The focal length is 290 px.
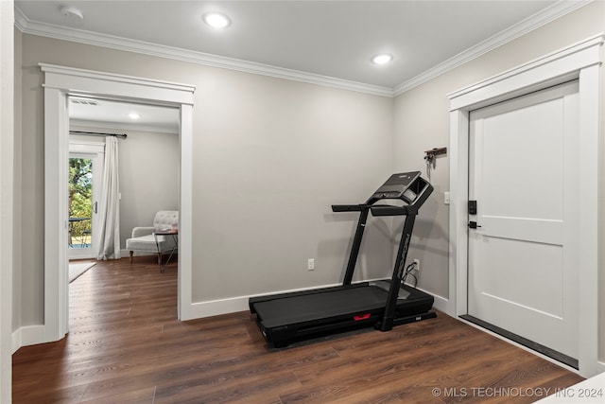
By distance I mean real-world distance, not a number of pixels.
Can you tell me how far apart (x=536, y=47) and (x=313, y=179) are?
7.04 ft

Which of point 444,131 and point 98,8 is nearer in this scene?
point 98,8

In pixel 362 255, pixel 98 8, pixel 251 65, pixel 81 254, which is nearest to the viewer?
pixel 98 8

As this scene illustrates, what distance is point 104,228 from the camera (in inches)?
211

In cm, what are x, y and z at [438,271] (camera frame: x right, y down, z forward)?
(142, 72, 298)

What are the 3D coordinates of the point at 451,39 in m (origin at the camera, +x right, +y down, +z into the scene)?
(1.27, -1.39, 2.45)

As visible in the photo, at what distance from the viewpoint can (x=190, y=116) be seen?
8.82 feet

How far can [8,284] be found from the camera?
2.54ft

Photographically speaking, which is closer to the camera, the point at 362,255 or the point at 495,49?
the point at 495,49

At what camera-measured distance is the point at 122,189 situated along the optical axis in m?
5.67

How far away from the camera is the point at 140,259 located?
5414 mm

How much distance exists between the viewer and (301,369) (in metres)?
1.94

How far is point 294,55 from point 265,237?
5.98ft

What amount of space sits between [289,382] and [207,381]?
20.6 inches

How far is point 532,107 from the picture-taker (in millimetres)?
2273

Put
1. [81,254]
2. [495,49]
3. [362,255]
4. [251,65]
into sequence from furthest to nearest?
[81,254] > [362,255] > [251,65] > [495,49]

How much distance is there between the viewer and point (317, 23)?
7.36ft

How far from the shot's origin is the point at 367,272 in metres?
3.51

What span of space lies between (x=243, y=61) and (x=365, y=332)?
2787mm

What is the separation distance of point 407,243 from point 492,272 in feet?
2.63

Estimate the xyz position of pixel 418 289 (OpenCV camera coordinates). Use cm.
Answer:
(130, 98, 322)

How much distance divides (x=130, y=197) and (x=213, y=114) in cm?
398

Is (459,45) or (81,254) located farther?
(81,254)
